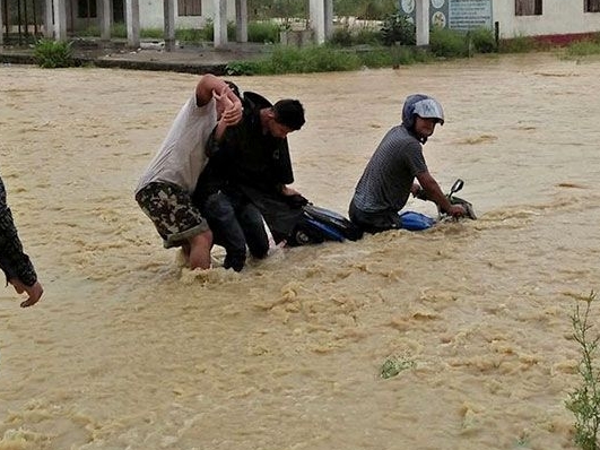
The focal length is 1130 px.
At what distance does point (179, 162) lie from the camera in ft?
22.2

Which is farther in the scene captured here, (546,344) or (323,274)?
(323,274)

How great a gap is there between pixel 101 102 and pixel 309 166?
7.76 meters

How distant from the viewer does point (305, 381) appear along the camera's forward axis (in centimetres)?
543

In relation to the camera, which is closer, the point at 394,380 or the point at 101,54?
the point at 394,380

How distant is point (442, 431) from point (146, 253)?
3886 millimetres

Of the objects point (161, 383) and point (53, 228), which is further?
point (53, 228)

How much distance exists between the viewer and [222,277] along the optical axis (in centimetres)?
712

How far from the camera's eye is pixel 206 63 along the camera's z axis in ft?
82.3

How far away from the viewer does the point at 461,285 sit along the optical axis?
273 inches

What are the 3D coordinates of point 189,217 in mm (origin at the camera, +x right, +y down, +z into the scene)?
(-673, -45, 6875)

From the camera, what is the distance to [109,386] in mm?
5473

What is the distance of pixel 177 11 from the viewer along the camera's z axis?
137 ft

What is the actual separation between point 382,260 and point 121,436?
298 centimetres

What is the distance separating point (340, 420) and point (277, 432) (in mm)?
293

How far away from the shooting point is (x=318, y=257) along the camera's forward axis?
299 inches

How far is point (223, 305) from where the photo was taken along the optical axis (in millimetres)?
6702

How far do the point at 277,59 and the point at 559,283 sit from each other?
18.5m

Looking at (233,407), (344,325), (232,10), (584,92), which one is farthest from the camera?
(232,10)

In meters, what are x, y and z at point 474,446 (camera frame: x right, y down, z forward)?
(0.71, 0.90, 4.56)

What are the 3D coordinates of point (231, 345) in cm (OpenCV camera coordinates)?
(-37, 64, 603)

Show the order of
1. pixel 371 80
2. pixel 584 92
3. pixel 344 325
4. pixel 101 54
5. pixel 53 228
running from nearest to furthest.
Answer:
pixel 344 325, pixel 53 228, pixel 584 92, pixel 371 80, pixel 101 54

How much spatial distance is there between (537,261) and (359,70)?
1869 centimetres
